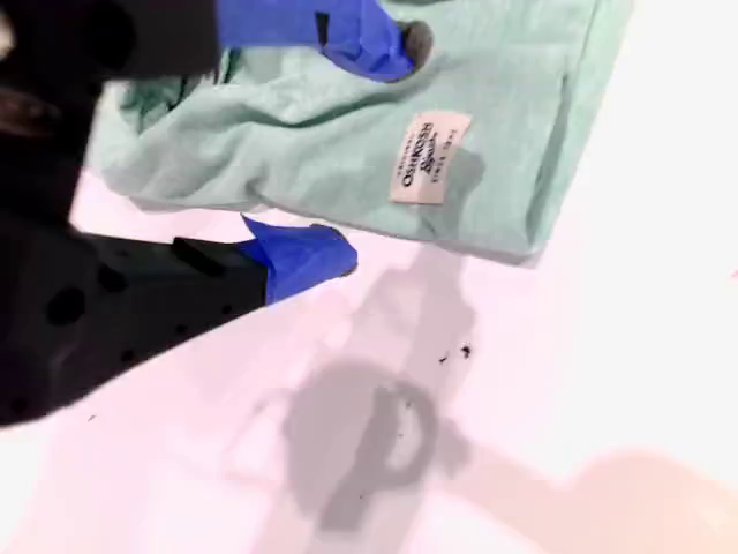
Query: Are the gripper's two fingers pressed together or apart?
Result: Apart
Query: Report the depth value at the small white sewn label seen at (427, 157). (in centimeters) Return JSON.
Result: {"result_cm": 13.9}
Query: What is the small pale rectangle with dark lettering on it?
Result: A fabric label
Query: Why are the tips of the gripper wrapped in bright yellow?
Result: They aren't yellow; they're blue.
Query: Is the separation between the spot seen at (484, 104) and the camera under 6 cm? Return JSON.
Result: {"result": false}
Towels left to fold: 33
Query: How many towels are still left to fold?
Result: 33 towels
Query: Straight-line distance, the spot seen at (484, 104) to the small white sewn label seen at (427, 157)? (in centimeters) Return JSON.
Result: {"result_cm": 2.1}
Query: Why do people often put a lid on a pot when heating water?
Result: A lid traps heat, so the water boils faster.
